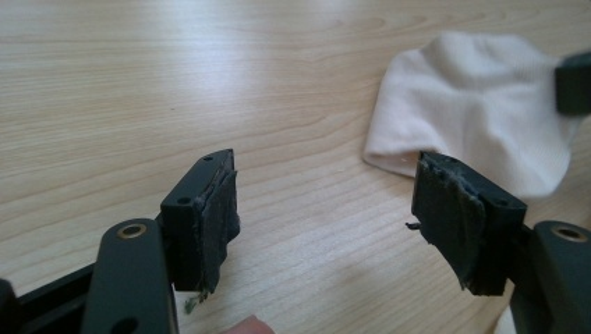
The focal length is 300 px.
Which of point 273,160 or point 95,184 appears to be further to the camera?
point 273,160

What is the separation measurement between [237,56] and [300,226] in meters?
0.12

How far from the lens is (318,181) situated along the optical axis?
0.14 metres

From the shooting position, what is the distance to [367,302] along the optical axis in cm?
11.0

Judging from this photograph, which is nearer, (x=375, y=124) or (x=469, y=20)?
(x=375, y=124)

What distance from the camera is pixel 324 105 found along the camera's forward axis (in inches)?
6.78

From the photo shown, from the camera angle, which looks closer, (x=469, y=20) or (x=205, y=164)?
(x=205, y=164)

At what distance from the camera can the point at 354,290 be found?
0.11 meters

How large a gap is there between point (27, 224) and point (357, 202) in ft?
0.41

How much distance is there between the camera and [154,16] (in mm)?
192

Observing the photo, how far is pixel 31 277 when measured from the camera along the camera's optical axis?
94 millimetres

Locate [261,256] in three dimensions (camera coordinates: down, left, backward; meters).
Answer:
(0.034, 0.013, -0.113)

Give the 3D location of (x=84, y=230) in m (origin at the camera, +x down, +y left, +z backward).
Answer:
(0.022, 0.075, -0.106)

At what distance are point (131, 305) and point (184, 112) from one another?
4.59 inches

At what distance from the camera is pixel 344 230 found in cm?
12.7

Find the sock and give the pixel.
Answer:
[473, 110]

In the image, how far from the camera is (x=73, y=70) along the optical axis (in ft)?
0.49

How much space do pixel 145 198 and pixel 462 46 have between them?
6.67 inches
